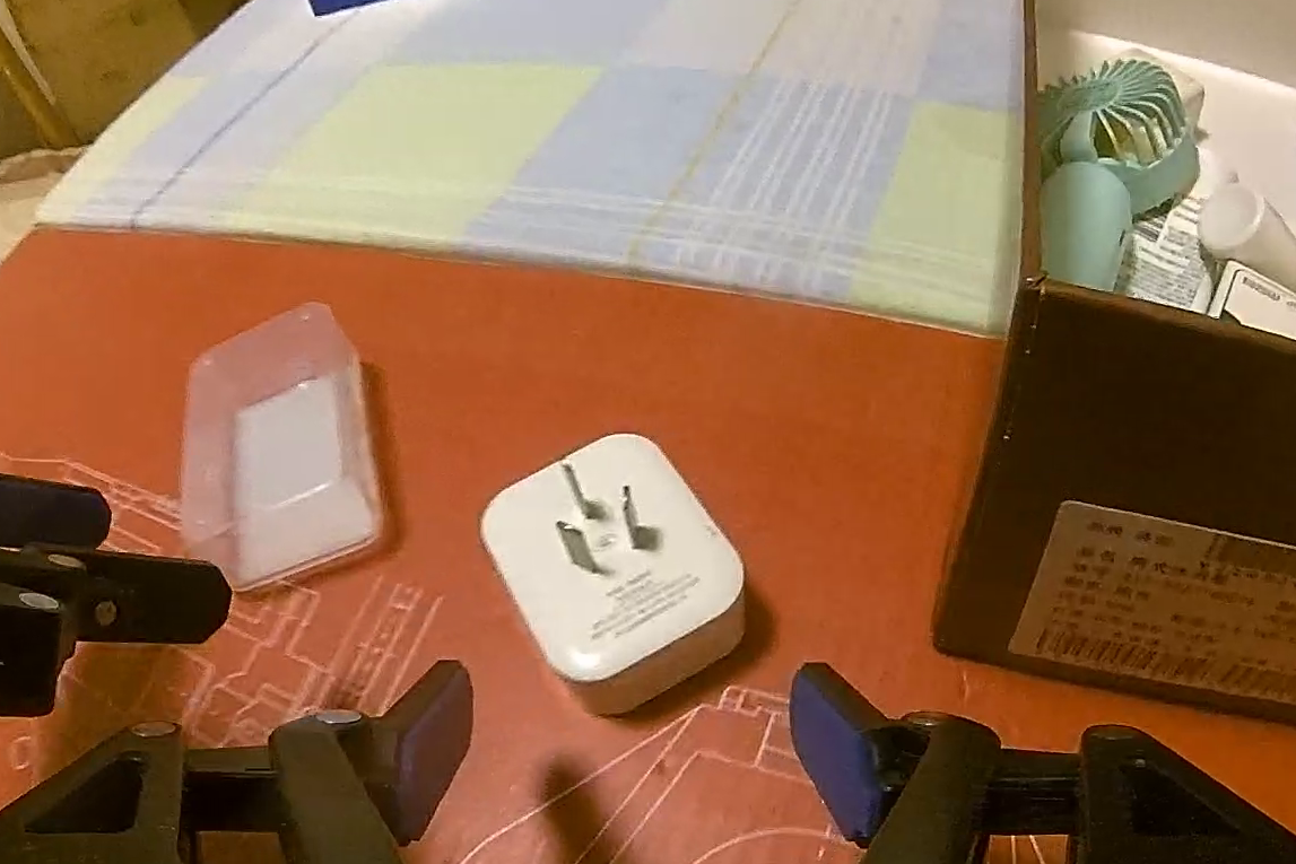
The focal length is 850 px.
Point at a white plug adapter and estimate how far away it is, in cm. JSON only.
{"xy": [618, 570], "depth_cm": 19.2}
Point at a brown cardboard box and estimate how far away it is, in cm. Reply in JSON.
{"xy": [1214, 514], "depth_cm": 11.5}
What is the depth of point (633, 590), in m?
0.19
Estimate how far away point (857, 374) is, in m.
0.25
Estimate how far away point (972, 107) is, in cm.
31.6
